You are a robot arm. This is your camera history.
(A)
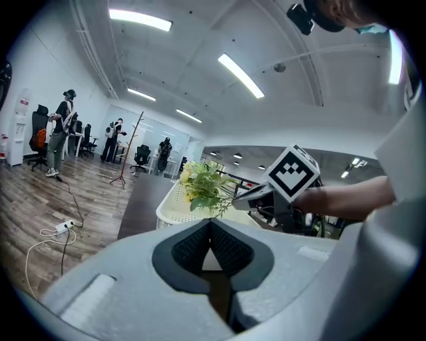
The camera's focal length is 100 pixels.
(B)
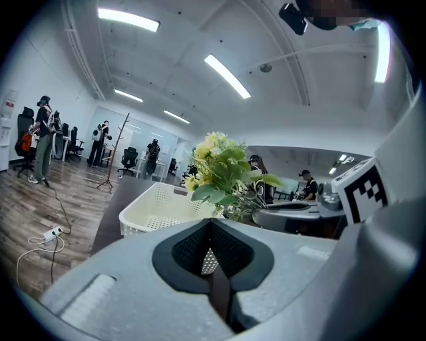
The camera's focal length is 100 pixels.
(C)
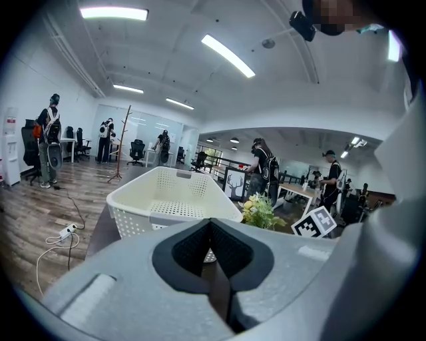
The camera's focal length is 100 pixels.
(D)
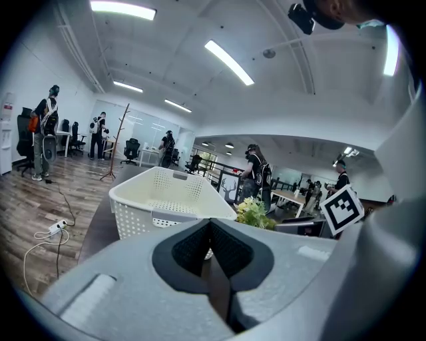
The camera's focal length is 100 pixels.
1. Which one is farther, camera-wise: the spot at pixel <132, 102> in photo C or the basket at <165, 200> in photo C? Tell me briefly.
Looks like the spot at pixel <132, 102> in photo C.
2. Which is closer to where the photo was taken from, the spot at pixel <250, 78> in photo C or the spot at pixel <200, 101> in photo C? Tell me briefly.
The spot at pixel <250, 78> in photo C is nearer.
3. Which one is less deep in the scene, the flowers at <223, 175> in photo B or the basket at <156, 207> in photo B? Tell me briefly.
The flowers is nearer the lens.
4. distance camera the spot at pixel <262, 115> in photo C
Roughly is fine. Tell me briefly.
It's about 2.6 metres away.
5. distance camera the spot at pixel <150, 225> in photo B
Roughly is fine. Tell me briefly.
Depth: 0.3 metres.
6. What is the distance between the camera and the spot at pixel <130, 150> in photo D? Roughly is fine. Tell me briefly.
Roughly 3.1 metres.
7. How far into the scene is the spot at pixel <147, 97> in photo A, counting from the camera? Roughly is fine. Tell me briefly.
About 3.1 metres from the camera.
